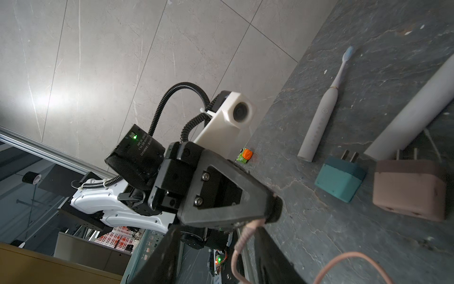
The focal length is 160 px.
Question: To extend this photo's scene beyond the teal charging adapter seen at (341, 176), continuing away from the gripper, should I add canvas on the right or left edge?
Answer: right

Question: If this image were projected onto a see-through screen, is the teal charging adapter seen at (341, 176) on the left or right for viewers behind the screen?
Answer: left

